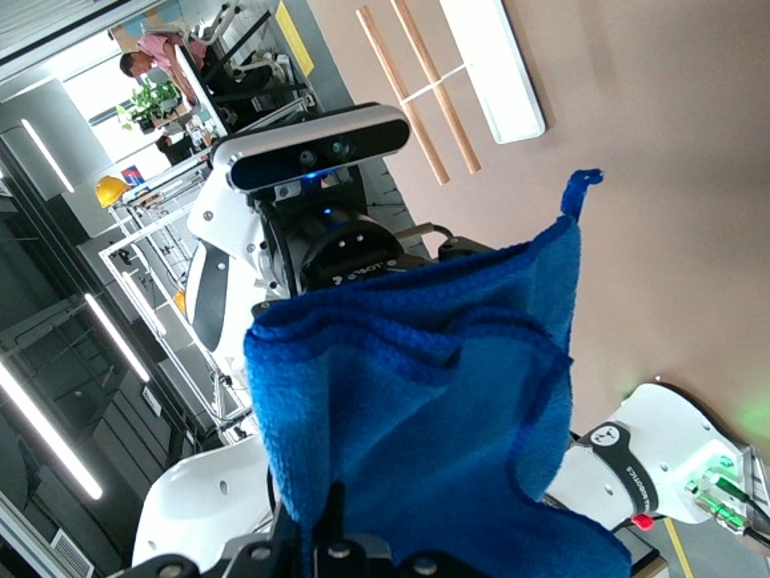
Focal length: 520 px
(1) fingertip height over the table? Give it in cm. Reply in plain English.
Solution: The tool tip's height over the table is 45.0 centimeters.
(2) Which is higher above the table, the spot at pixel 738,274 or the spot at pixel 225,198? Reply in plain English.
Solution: The one that's higher is the spot at pixel 225,198.
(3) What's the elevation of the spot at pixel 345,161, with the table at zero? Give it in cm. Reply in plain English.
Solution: Measured up from the table, the spot at pixel 345,161 is at 35.4 centimeters.
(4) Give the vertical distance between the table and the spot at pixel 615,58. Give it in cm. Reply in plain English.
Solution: Measured up from the table, the spot at pixel 615,58 is at 0.0 centimeters.
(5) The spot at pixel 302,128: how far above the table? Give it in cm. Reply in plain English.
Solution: Relative to the table, the height of the spot at pixel 302,128 is 36.5 centimeters.
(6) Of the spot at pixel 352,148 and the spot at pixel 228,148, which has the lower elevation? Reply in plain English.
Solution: The one that's lower is the spot at pixel 352,148.
